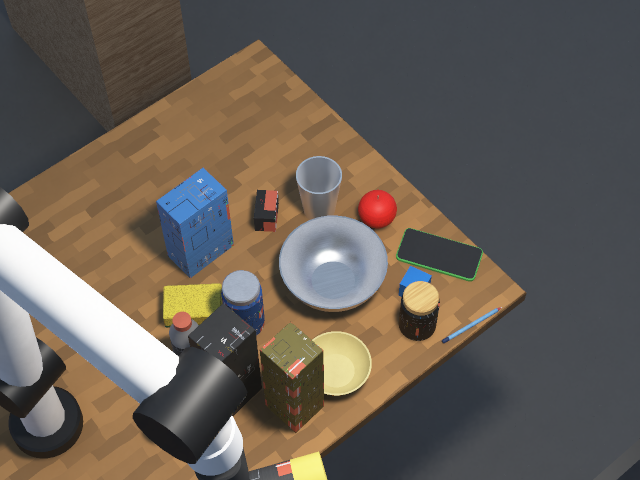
<question>Estimate depth: the phone at (439, 254). Report lengths in cm. A rough figure will do. Spell it out.</question>
<answer>Two hundred eleven centimetres</answer>
<question>Let me know the depth of the sponge at (191, 301). Report lengths in cm. A rough figure will do. Spell it out.</question>
<answer>Two hundred three centimetres</answer>
<question>Distance of the jar at (419, 311) from the lens in cm? A rough figure will do. Spell it out.</question>
<answer>One hundred ninety-four centimetres</answer>
<question>How far from the camera would you say the box at (196, 222) is in cm? A rough figure will do. Spell it out.</question>
<answer>One hundred ninety-eight centimetres</answer>
<question>Say whether point (295, 27) is located less than 300 centimetres from the camera that shot this. (yes/no)</question>
<answer>No</answer>
<question>Can you tell if point (612, 442) is closer to the camera than point (337, 359)? (yes/no)</question>
<answer>No</answer>
<question>What's farther from the viewpoint: point (171, 409) or point (490, 169)?</question>
<answer>Point (490, 169)</answer>
<question>Give me the depth of point (92, 27). Report lengths in cm. A rough figure will do. Spell it out.</question>
<answer>Two hundred ninety-eight centimetres</answer>
